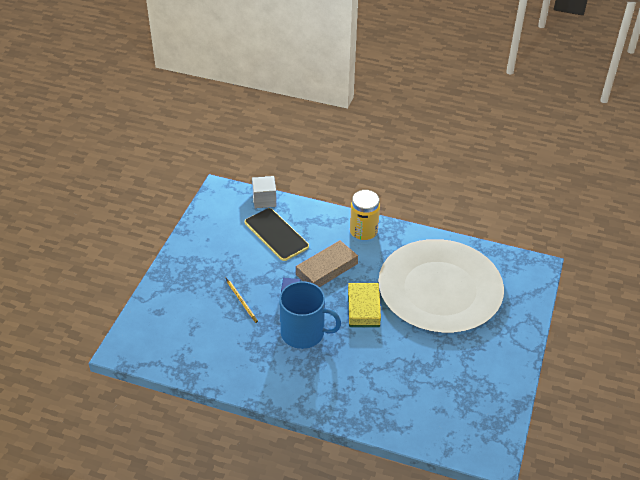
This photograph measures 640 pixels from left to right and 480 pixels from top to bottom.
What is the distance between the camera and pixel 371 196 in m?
2.042

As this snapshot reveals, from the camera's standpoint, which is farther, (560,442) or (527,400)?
(560,442)

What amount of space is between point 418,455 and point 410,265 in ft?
1.542

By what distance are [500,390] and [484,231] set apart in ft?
4.233

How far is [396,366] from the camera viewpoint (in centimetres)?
184.3

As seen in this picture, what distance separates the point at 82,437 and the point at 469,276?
1154 mm

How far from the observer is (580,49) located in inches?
149.15

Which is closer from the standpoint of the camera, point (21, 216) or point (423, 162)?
point (21, 216)

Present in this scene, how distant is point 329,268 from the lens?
6.523 feet

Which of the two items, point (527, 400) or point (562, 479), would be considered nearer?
point (527, 400)

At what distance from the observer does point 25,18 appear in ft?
12.804

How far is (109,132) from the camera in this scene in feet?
11.083

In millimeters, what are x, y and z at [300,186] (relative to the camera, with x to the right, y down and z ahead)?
(-67, -183, 3185)

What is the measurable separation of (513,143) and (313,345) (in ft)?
5.715

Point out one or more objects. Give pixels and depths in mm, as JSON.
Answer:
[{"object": "box", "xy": [327, 264], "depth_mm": 1996}, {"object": "jar", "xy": [364, 215], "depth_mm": 2028}]

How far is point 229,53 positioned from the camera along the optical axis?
11.453 ft

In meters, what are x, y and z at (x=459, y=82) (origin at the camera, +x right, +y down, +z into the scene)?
(0.543, -0.614, 3.619)

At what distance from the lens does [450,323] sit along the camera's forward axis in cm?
190.7
